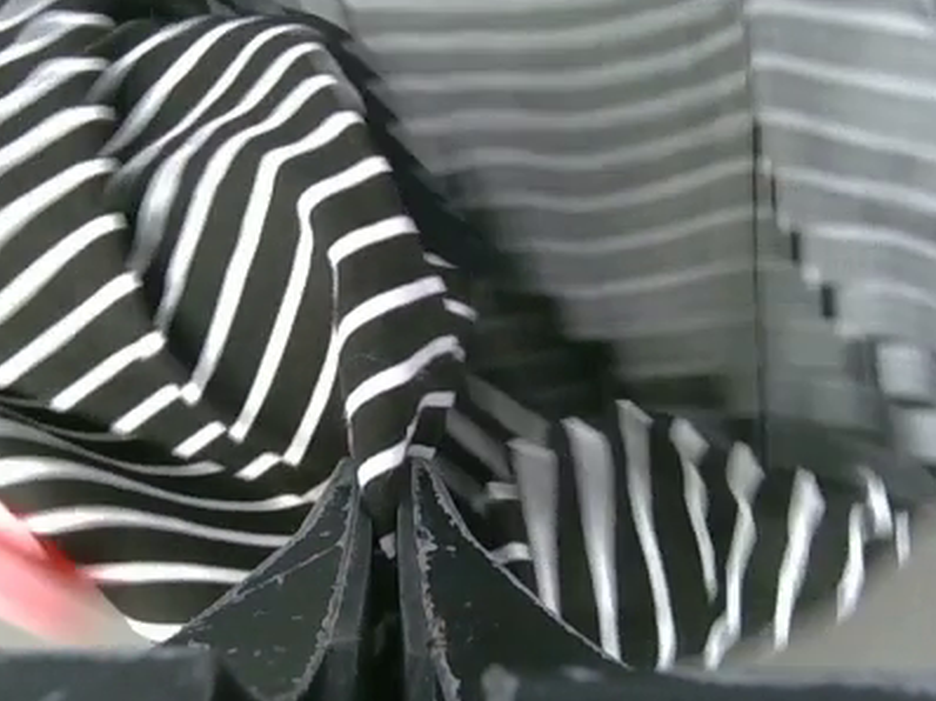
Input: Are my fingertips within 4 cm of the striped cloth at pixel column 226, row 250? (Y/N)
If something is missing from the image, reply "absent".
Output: N
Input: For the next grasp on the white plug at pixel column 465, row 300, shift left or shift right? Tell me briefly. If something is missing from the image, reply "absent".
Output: absent
